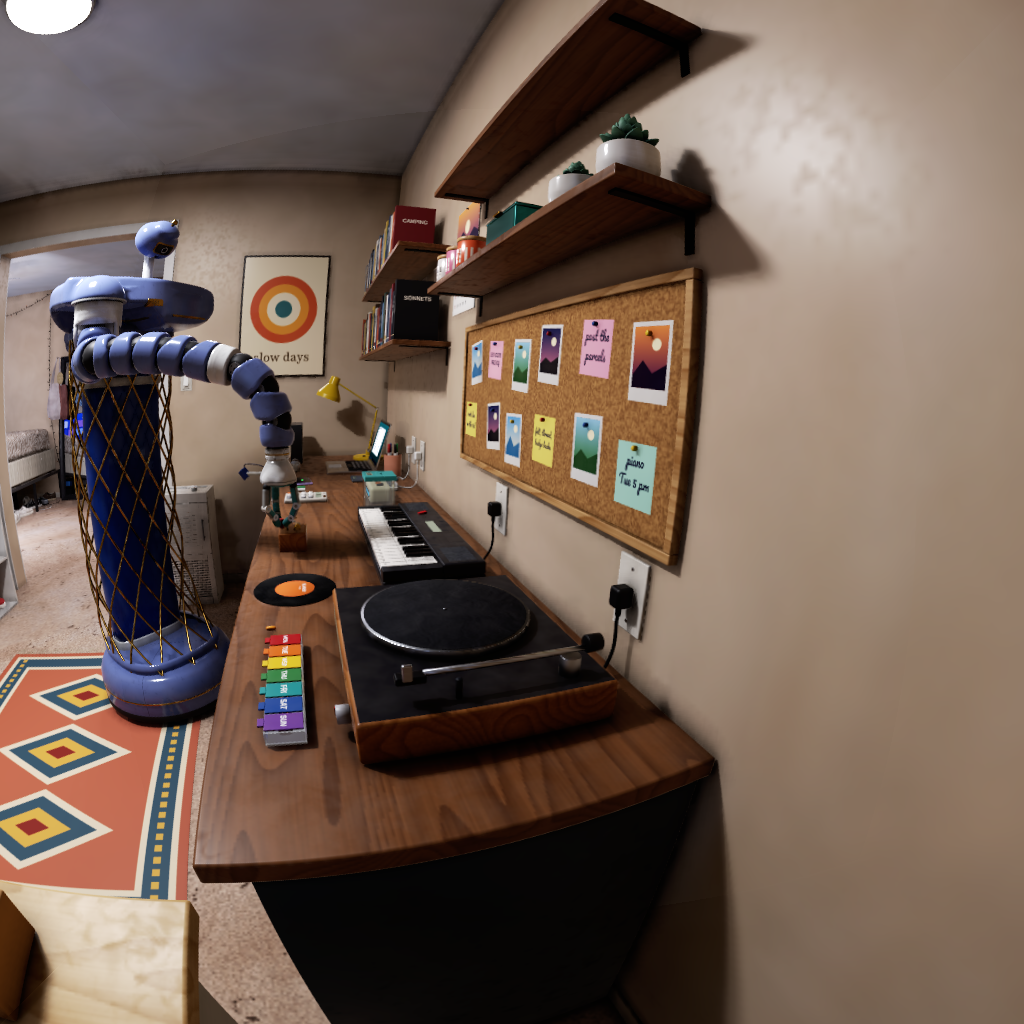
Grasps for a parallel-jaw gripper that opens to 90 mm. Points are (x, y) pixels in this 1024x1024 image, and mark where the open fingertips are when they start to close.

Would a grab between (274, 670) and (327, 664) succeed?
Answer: No

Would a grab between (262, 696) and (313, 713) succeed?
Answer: Yes

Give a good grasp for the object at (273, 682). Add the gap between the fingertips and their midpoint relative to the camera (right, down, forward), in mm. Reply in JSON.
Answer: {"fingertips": [[256, 688], [310, 685]], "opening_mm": 78, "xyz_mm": [-317, 243, 637]}

